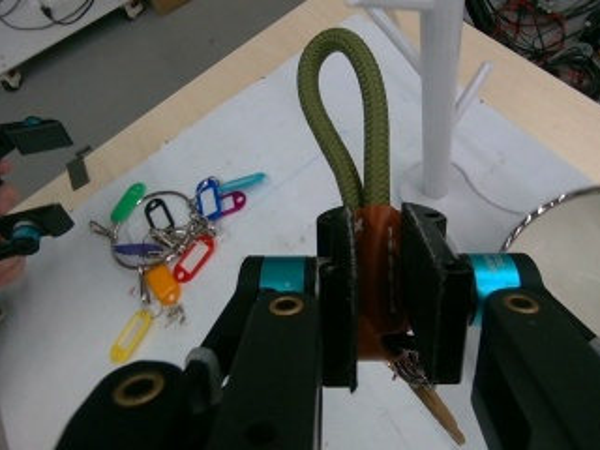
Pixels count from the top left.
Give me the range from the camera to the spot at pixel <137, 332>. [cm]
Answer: About 36.5 cm.
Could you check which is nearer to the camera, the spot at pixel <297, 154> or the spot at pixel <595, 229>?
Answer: I'd say the spot at pixel <595, 229>.
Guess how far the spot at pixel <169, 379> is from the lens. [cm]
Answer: It's roughly 5.7 cm from the lens.
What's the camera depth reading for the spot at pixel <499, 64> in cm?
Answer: Its depth is about 39.9 cm.
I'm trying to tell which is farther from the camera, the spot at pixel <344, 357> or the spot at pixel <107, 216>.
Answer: Farther: the spot at pixel <107, 216>
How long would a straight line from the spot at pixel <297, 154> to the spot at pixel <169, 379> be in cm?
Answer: Roughly 35.4 cm in a straight line.
